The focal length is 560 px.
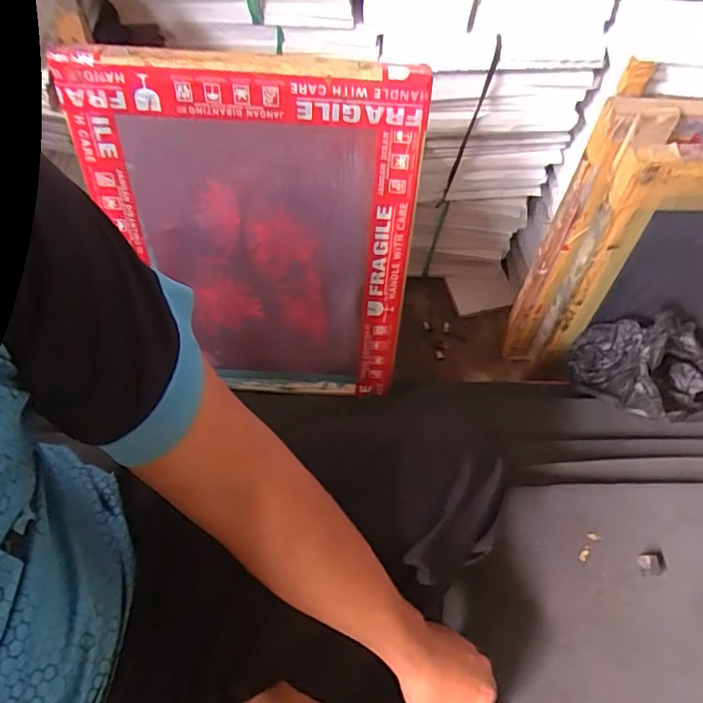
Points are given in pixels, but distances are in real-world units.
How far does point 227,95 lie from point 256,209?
0.121 metres

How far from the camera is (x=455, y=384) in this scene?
0.873 metres

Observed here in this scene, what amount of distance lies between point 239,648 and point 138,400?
0.350 metres

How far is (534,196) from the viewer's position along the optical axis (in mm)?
859

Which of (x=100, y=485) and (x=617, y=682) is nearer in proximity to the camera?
(x=100, y=485)

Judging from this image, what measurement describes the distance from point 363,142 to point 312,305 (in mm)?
215

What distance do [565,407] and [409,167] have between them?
0.426 metres

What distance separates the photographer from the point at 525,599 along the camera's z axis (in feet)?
2.169

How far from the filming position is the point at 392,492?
0.542 metres

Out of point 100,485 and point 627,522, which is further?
point 627,522

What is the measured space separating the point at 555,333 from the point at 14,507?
735 mm

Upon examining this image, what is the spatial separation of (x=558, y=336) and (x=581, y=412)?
0.394 ft

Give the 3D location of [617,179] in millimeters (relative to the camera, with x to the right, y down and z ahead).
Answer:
(305, -197, 642)

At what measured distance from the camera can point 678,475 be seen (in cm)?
72.6

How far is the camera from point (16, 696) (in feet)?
1.110

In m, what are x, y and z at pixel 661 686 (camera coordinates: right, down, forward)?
(0.347, 0.374, 0.626)

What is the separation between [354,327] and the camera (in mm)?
748

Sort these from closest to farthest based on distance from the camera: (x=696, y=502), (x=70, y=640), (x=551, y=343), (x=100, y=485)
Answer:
(x=70, y=640) → (x=100, y=485) → (x=696, y=502) → (x=551, y=343)

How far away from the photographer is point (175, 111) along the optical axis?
557 mm

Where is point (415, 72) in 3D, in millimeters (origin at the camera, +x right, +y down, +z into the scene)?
(62, -268, 538)

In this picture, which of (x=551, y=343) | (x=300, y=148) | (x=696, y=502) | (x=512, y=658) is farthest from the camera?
(x=551, y=343)

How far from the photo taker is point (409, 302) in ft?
3.311

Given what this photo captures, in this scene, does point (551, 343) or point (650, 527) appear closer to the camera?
point (650, 527)
